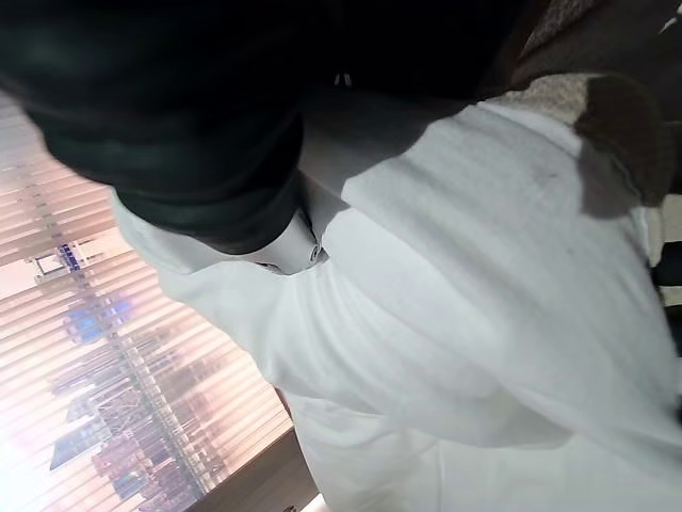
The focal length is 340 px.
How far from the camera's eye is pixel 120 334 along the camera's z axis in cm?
112.2

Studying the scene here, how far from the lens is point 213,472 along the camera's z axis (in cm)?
123.2

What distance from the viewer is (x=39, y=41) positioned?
0.297 ft

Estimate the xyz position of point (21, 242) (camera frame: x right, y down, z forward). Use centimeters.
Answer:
(-91.1, -8.8, 102.1)

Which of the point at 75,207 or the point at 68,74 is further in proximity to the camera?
the point at 75,207

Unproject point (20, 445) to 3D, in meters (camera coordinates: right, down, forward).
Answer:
(-0.875, 0.501, 0.969)

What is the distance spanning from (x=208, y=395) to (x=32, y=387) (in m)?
0.51

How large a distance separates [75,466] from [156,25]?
1.34 m

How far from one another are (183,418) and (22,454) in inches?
17.26

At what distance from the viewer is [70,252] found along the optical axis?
1.08 meters

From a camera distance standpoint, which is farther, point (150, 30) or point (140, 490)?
point (140, 490)

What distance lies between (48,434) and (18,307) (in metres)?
0.39

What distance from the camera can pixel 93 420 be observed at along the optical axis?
106.3cm

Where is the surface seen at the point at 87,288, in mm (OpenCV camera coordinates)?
(-757, 53, 1090)

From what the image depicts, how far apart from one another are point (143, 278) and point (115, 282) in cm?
8.1

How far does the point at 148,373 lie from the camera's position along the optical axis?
115.3cm

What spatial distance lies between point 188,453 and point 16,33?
136.5 centimetres

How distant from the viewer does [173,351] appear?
3.923 ft

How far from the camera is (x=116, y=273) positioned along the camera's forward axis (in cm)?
113.1

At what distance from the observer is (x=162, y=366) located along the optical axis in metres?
1.18
